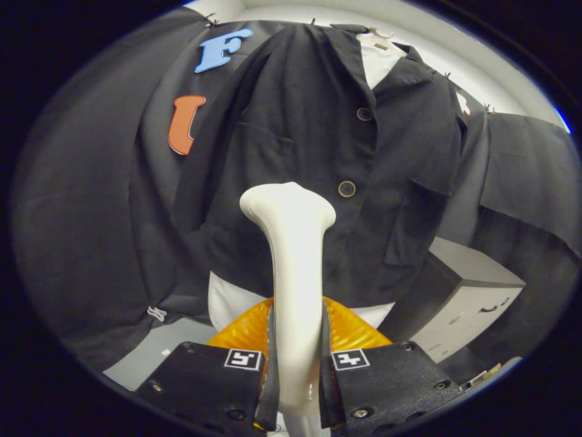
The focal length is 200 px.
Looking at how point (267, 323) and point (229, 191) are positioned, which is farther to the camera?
point (229, 191)

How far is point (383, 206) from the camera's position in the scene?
254 mm

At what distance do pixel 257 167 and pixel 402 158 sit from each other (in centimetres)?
20.2

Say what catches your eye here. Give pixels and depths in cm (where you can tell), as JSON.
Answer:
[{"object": "square black-and-white coded marker", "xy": [242, 359], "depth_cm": 5.9}, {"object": "black shirt", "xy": [308, 152], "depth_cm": 23.4}, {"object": "white steamer", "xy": [292, 254], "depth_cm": 12.3}, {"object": "grey box", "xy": [469, 304]}]

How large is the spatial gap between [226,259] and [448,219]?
1.063 metres

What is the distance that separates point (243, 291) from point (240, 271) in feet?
0.139

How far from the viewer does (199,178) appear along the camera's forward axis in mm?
248

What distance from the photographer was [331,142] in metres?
0.232

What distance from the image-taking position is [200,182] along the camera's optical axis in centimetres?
25.1

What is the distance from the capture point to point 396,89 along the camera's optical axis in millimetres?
210

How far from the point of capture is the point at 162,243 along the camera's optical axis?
79.2 cm

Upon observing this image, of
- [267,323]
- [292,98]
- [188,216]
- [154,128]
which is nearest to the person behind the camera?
[267,323]

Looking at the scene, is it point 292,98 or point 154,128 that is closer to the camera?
point 292,98

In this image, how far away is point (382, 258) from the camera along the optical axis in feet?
0.875

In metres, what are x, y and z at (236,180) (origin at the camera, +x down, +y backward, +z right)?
(-0.055, -0.239, -0.068)

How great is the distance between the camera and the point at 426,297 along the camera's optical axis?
0.274 m

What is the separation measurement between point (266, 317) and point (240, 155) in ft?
0.679

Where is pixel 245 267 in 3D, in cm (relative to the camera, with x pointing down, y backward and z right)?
(7.8, -26.2, -6.4)
